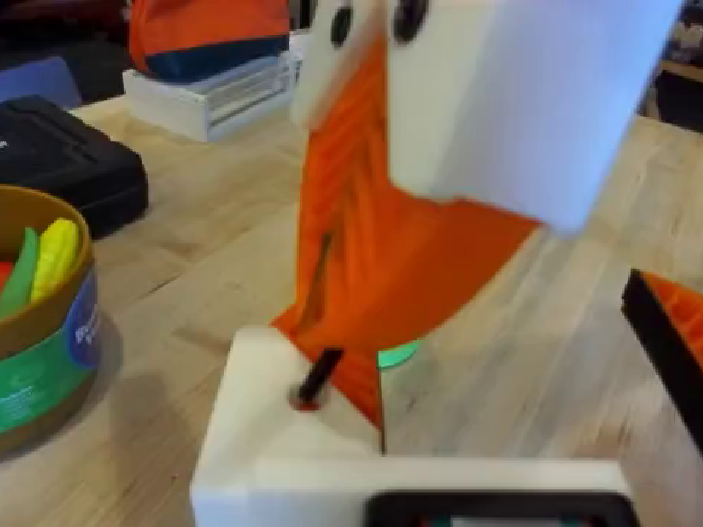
**From where this photo was taken, how far away is the dark screw at pixel (317, 372)?
(a) 75 mm
(b) 134 mm
(c) 42 mm
(d) 23 mm**
b

**Checking: how far is the white block at pixel (257, 438) from my camera right now?
(a) 66 mm
(b) 120 mm**
b

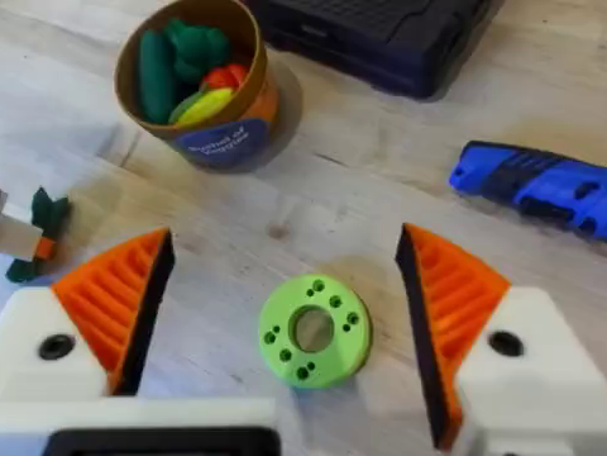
**From where this photo was taken, how far away is the surface at (563, 255)?
(a) 657 mm
(b) 361 mm
(c) 1198 mm**
b

**Checking: how far is the blue screwdriver at pixel (567, 190) from my camera right now?
(a) 667 mm
(b) 172 mm
(c) 338 mm**
c

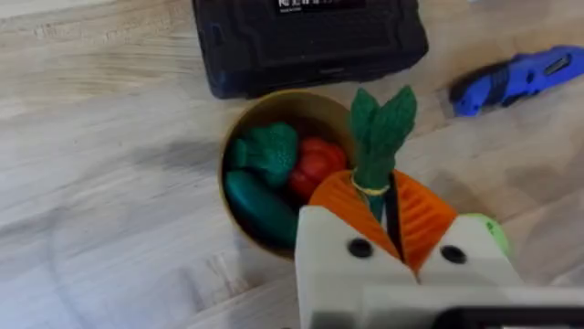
**From where this photo was taken, how far away is the boxy black case at pixel (310, 41)?
(a) 314 mm
(b) 796 mm
(c) 1266 mm
(d) 500 mm**
a

**Checking: how far is the surface at (233, 251) from my camera right now?
(a) 338 mm
(b) 607 mm**
a

